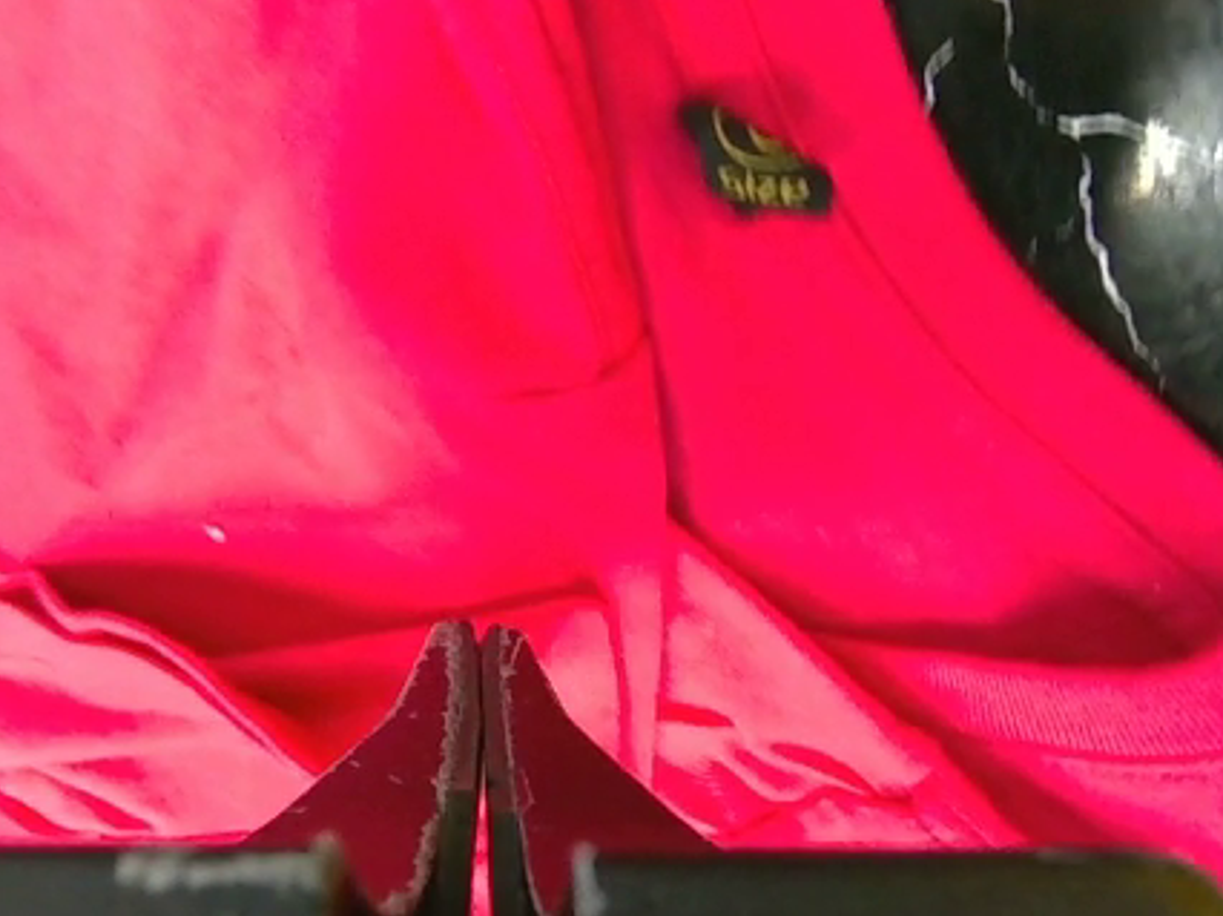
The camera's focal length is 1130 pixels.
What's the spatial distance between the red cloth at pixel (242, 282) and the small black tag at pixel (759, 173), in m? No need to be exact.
0.07 metres
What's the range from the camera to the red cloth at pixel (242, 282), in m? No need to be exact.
0.16 metres
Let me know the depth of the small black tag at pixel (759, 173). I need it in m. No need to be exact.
0.13 metres
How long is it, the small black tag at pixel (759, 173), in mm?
18 millimetres
